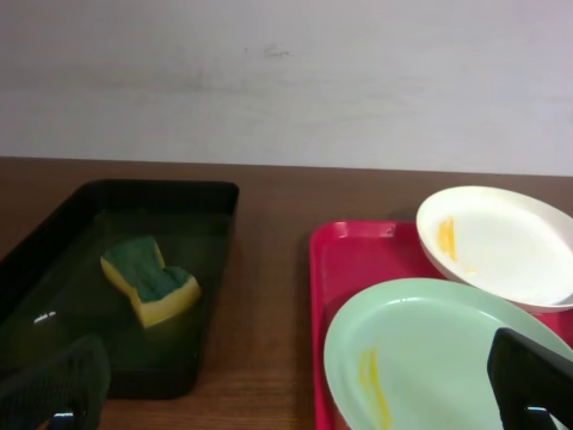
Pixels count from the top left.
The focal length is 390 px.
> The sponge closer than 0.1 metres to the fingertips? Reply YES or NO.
NO
